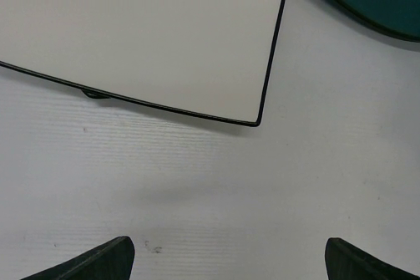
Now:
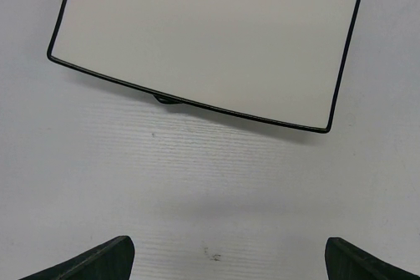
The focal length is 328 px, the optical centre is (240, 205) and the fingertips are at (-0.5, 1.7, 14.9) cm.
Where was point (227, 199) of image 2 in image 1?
[165, 192]
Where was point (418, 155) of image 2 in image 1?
[345, 144]
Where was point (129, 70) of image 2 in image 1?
[52, 65]
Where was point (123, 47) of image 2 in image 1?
[45, 40]
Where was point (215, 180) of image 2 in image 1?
[152, 174]
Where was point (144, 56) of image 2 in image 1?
[69, 50]
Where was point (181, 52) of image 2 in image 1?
[108, 46]
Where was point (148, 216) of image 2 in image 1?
[84, 212]
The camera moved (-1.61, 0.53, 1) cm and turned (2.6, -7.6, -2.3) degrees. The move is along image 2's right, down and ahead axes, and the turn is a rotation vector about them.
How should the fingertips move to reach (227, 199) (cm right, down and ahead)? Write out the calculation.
In image 1: (165, 192)
Lens distortion: small
Corrected for the turn = (165, 192) rotated by (-2.6, 7.6, 2.3) degrees = (210, 205)
Shift in x = 210 - 227 = -17 px
Pixels from centre = 210 - 240 = -30 px
Depth = (focal length * move right - pixels from centre * move ahead) / shift = (328 * (-1.61) - (-30) * 1) / (-17) = (-528.08 - (-30)) / (-17) = -498.08 / (-17) = 29.3 cm
Right of the camera = (x - centre x) * depth / focal length = (227 - 240) * 29.3 / 328 = -1.2 cm
Down from the camera = (y - centre y) * depth / focal length = (199 - 205) * 29.3 / 328 = -0.5 cm
From the fingertips = (right, down, depth) - fingertips = (-1.2, -0.5, 29.3) - (-0.5, 1.7, 14.9) = (-0.7, -2.2, 14.4) cm
Between the fingers? no
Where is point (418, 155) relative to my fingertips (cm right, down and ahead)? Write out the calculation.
In image 1: (345, 144)
Lens distortion: small, but the point shifts too little to triangulate reliably
Estimated depth ~ 30.1 cm
Right of the camera ~ 16.5 cm
Down from the camera ~ -4.6 cm
From the fingertips = (right, down, depth) - fingertips = (16.5, -4.6, 30.1) - (-0.5, 1.7, 14.9) = (17.0, -6.3, 15.2) cm
Between the fingers? no
